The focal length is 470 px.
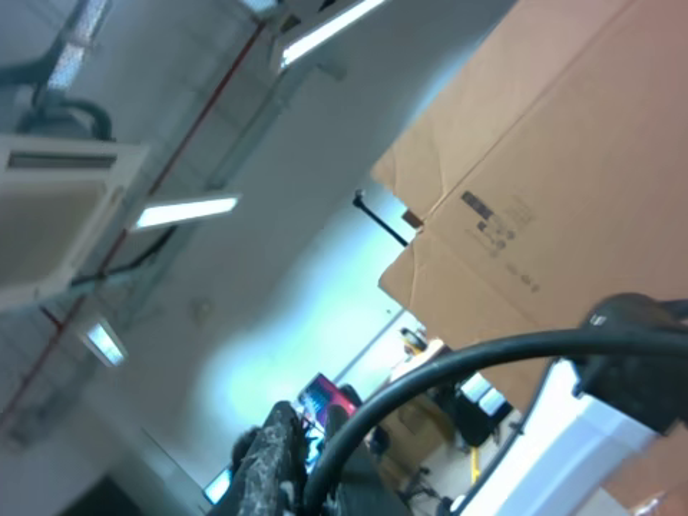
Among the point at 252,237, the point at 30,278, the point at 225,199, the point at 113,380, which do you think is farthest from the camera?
the point at 113,380

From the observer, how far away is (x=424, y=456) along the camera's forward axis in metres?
3.579

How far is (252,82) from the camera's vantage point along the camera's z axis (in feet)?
10.984

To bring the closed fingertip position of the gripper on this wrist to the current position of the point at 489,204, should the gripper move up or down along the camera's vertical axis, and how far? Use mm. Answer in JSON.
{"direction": "up", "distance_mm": 135}

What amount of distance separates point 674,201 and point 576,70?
0.284 meters

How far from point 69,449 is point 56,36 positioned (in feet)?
12.485

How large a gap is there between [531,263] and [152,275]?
11.963ft

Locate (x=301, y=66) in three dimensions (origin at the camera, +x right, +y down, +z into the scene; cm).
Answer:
(-32.7, -146.4, 353.4)

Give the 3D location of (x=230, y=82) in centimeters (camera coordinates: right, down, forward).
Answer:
(-81.9, -125.8, 328.0)

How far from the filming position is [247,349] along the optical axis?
3.888 metres

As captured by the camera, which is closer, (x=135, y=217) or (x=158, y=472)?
(x=135, y=217)

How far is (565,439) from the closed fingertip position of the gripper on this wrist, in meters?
0.283

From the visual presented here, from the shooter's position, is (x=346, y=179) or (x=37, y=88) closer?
(x=37, y=88)

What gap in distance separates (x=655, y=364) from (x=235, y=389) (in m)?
3.968

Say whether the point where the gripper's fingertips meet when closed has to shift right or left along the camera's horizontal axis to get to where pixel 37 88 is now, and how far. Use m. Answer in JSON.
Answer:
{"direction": "left", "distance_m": 1.438}

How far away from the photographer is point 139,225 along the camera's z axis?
298.4 cm

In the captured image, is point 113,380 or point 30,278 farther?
point 113,380

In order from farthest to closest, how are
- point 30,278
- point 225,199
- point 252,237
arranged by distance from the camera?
point 252,237
point 225,199
point 30,278

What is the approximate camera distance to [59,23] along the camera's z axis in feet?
6.602

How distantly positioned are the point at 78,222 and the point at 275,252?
181.3 cm

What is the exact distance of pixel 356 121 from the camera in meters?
3.534

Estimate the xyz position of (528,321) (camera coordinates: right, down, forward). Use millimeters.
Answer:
(347, 121, 899)

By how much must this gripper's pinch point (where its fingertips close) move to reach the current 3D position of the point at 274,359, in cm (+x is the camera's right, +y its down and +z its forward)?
(-57.8, 80.7, 376.1)

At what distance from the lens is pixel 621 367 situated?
0.295 m

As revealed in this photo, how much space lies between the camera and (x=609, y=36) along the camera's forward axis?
2.688 ft

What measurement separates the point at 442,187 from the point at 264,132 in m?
2.998

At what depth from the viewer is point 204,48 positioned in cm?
287.8
